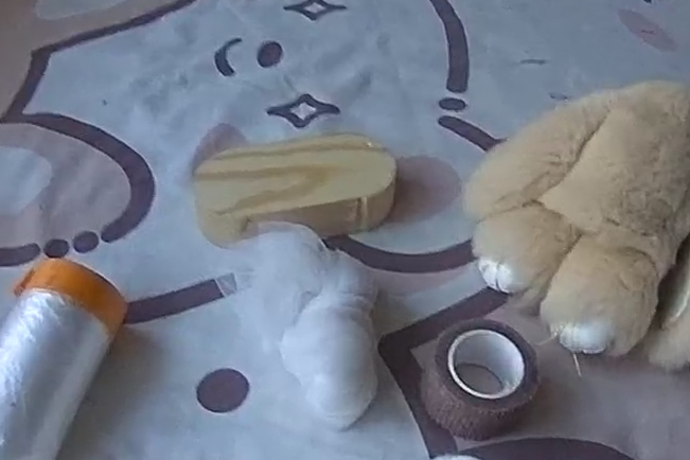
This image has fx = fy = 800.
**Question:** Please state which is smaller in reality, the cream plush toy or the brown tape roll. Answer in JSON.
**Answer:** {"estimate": "brown tape roll"}

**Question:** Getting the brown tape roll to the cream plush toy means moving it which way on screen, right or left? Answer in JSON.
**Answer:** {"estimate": "right"}

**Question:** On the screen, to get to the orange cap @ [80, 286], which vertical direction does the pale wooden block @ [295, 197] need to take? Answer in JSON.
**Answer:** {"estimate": "down"}

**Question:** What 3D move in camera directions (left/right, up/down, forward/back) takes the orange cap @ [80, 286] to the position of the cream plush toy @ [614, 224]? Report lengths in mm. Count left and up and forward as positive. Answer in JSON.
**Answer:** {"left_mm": -212, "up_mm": 25, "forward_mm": 4}

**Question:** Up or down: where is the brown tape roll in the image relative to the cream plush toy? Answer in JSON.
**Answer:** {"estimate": "down"}

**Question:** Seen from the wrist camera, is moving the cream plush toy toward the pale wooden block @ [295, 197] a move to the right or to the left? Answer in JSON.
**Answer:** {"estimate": "left"}

